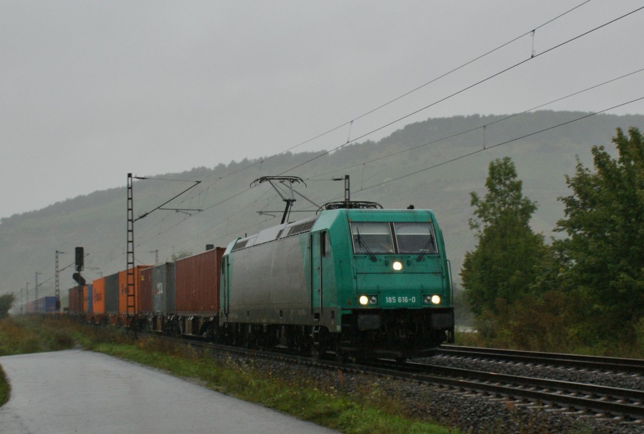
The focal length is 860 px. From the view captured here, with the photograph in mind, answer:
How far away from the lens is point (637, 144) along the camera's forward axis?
2748 centimetres

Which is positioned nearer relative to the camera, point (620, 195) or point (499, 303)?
point (620, 195)

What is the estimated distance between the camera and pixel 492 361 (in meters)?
20.4

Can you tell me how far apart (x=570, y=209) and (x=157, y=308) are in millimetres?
22126

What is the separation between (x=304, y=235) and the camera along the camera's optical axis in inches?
836

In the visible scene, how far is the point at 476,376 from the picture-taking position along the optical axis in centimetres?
1660

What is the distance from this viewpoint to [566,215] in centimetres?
3505

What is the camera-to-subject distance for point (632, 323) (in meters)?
25.5

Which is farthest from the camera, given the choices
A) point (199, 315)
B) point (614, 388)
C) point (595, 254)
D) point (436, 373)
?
point (199, 315)

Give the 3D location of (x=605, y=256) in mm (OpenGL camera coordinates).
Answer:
(8558, -1184, -25714)

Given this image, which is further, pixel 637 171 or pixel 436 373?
pixel 637 171

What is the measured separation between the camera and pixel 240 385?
16.0 metres

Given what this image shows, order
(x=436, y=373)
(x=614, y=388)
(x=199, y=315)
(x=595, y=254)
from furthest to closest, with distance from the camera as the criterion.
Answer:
(x=199, y=315)
(x=595, y=254)
(x=436, y=373)
(x=614, y=388)

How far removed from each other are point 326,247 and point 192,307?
61.2 ft

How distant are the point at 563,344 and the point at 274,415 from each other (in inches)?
636

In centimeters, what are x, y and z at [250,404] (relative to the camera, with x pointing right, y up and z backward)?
(-116, -305, -1401)

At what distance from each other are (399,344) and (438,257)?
7.21 ft

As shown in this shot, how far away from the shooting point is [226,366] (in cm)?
1981

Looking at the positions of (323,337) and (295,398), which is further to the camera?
(323,337)

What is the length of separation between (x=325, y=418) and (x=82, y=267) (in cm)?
6582

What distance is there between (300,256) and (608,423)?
11857mm

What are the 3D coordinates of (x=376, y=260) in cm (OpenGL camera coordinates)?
(119, -96, -1892)

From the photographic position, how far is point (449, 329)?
1885 cm
